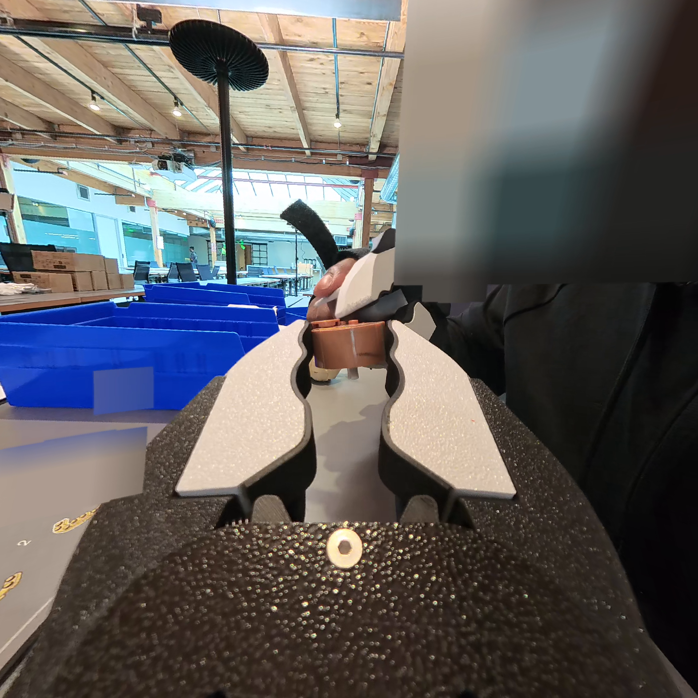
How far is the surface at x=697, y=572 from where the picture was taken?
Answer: 152 mm
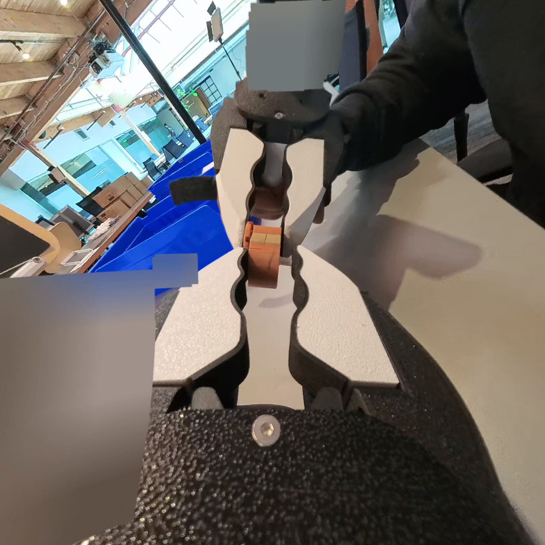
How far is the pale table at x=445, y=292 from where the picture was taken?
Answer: 183 mm
